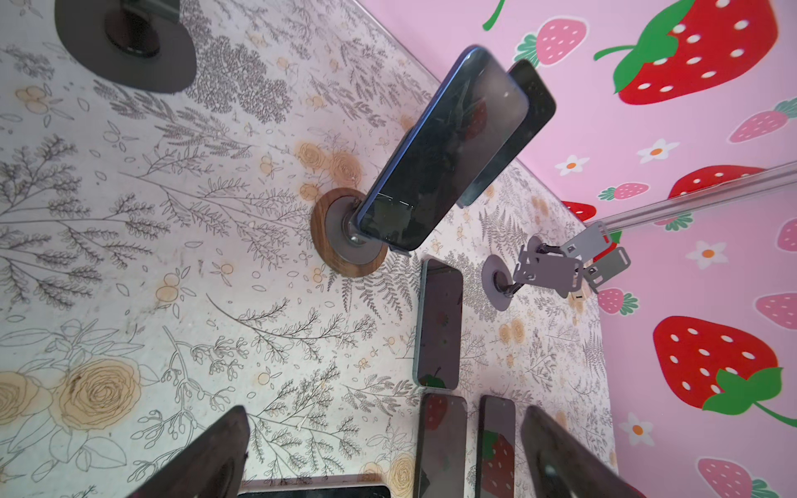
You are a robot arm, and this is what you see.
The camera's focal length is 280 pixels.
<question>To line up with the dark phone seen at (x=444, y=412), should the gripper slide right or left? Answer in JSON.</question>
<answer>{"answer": "right"}</answer>
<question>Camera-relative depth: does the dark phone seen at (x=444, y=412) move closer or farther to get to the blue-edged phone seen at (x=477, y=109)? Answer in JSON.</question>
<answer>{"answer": "closer"}</answer>
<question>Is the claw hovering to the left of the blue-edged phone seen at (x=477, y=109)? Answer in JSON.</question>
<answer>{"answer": true}</answer>
